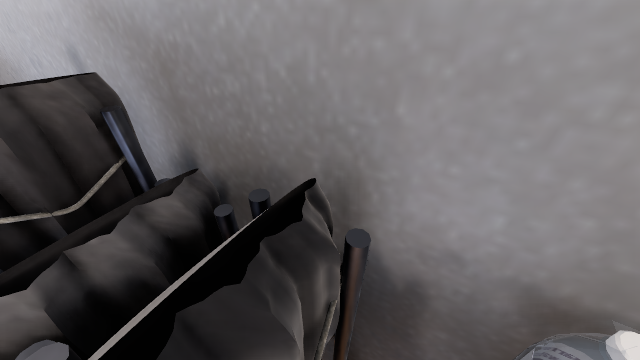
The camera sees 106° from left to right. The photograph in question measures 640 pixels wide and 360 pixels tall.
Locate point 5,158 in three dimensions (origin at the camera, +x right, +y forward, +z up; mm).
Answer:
(-302, 235, 21)

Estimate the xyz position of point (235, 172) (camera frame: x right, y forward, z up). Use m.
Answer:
(-0.131, 0.379, 0.012)

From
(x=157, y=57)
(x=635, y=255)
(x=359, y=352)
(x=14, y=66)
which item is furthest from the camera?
(x=14, y=66)

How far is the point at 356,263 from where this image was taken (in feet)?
0.70

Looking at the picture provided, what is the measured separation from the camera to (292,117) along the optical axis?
27.0cm

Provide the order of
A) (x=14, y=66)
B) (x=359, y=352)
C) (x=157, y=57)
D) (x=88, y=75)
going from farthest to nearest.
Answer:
(x=14, y=66)
(x=359, y=352)
(x=157, y=57)
(x=88, y=75)

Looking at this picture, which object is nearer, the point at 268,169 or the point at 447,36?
the point at 447,36

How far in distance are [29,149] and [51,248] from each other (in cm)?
11.6

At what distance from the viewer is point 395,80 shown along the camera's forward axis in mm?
198

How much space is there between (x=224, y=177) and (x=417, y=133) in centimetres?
30.9

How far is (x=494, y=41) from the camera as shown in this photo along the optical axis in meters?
0.16

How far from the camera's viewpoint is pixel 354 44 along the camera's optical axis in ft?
0.66

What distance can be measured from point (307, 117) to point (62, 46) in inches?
21.64

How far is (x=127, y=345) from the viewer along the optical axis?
163mm

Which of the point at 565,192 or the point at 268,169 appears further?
the point at 268,169

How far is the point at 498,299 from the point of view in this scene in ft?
0.82

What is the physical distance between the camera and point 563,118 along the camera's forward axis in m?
0.16

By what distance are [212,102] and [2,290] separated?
0.868 feet

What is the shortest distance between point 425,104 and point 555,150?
3.61 inches

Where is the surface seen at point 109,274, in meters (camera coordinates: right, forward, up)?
(-0.184, 0.215, -0.083)

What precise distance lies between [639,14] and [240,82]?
11.86 inches

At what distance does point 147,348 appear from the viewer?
0.587ft

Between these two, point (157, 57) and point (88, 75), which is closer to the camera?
point (88, 75)
